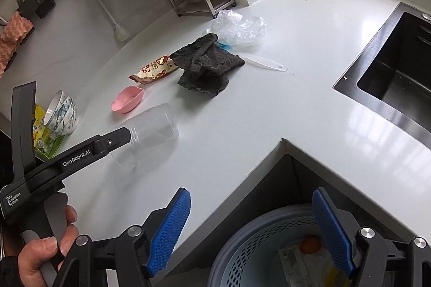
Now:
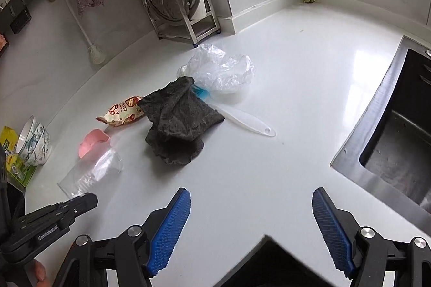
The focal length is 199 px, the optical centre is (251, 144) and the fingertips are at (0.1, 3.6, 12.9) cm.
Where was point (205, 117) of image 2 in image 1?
[229, 58]
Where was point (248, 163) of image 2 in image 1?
[266, 89]
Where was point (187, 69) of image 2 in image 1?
[211, 30]
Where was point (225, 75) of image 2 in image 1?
[243, 32]
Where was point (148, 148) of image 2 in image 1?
[181, 90]
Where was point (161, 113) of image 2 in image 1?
[192, 60]
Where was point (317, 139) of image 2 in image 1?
[321, 71]
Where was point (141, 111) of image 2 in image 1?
[172, 65]
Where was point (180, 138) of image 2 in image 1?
[211, 70]
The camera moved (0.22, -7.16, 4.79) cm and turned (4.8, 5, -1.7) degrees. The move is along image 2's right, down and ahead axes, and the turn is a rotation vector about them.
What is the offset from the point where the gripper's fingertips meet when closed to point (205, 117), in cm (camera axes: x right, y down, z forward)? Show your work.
Same point in image 1: (229, 58)
Lens distortion: too large to triangulate
Depth by eye: about 22.4 cm
Right of the camera = (x - centre x) * depth / focal length = (205 - 251) * 22.4 / 199 = -5.2 cm
Down from the camera = (y - centre y) * depth / focal length = (117 - 144) * 22.4 / 199 = -3.0 cm
Offset = (right, down, depth) - fingertips = (-5.2, -3.0, 22.4) - (0.1, 3.6, 12.9) = (-5.3, -6.6, 9.5) cm
Between the fingers? no
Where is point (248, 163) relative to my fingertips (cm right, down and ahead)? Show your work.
Same point in image 1: (266, 89)
Lens distortion: small
With the camera's turn undone = (266, 89) rotated by (-4.8, -5, 1.7) degrees = (250, 107)
Disparity in y = 107 - 163 = -56 px
Pixels from centre = 107 - 144 = -37 px
Depth = (focal length * move down - pixels from centre * move ahead) / disparity = (199 * (-7.16) - (-37) * 4.79) / (-56) = (-1424.84 - (-177.23)) / (-56) = -1247.61 / (-56) = 22.3 cm
Right of the camera = (x - centre x) * depth / focal length = (248 - 251) * 22.3 / 199 = -0.3 cm
Down from the camera = (y - centre y) * depth / focal length = (163 - 144) * 22.3 / 199 = 2.1 cm
Offset = (right, down, depth) - fingertips = (-0.3, 2.1, 22.3) - (0.1, 3.6, 12.9) = (-0.4, -1.5, 9.4) cm
Between the fingers? no
